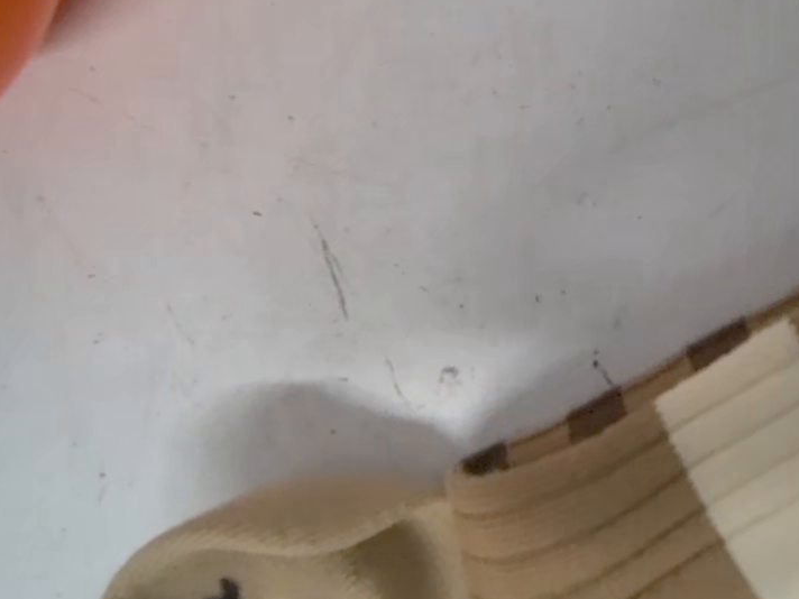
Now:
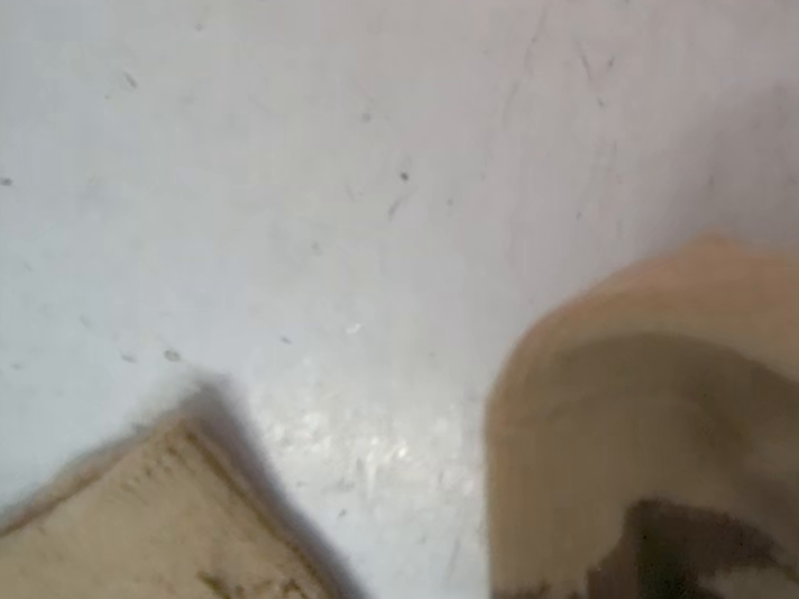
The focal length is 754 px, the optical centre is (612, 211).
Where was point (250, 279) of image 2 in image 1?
[30, 560]
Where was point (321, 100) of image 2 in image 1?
[46, 440]
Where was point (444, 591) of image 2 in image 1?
out of view
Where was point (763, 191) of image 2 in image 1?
[296, 436]
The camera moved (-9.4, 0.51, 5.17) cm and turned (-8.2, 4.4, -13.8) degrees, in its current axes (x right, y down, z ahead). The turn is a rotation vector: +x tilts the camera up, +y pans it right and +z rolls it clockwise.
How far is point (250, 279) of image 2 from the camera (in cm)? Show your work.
Same point in image 1: (30, 560)
Lens distortion: small, but non-square pixels can throw off triangulation
Depth by eye ≈ 10.0 cm
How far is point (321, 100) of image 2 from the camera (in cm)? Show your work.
Same point in image 1: (46, 440)
Lens distortion: small, but non-square pixels can throw off triangulation
Depth by eye ≈ 9.4 cm
